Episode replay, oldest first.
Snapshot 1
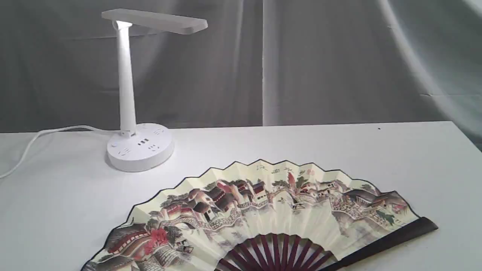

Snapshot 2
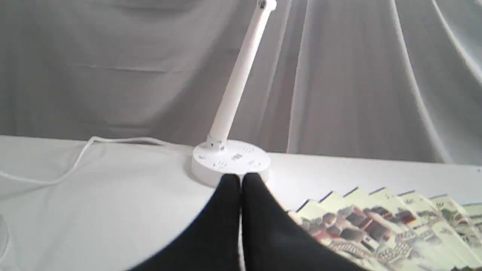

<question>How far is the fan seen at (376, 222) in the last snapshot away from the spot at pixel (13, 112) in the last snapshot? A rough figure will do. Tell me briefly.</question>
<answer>Roughly 5 feet in a straight line.</answer>
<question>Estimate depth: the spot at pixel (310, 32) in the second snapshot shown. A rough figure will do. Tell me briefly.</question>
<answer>Somewhere near 5 feet.</answer>
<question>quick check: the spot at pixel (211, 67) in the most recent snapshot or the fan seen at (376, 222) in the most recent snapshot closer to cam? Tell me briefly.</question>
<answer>The nearer one is the fan seen at (376, 222) in the most recent snapshot.</answer>
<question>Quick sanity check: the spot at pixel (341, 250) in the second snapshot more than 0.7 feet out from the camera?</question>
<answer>yes</answer>
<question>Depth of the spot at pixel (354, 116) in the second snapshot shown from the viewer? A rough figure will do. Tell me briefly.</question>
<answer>Looks like 5 feet.</answer>
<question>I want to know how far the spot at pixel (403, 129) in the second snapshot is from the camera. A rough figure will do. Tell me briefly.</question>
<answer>I'd say 5 feet.</answer>
